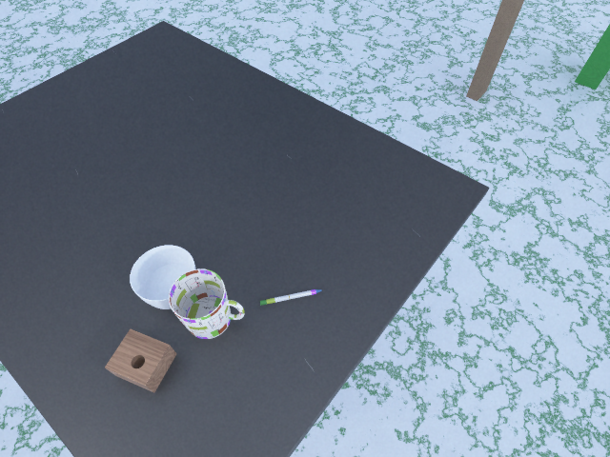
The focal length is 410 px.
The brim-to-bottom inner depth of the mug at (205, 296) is 9.9 centimeters.
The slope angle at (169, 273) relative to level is 0 deg.
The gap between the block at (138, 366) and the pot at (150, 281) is 5.6 centimeters.
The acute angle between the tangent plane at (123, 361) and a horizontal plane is 0 deg.
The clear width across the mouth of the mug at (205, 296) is 9.4 centimeters.
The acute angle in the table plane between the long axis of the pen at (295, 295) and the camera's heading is 78 deg.
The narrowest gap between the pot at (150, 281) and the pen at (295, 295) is 13.3 centimeters.
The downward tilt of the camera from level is 55 deg.
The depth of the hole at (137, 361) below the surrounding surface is 3.9 centimeters.
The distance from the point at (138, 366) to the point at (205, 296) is 17.0 centimeters.
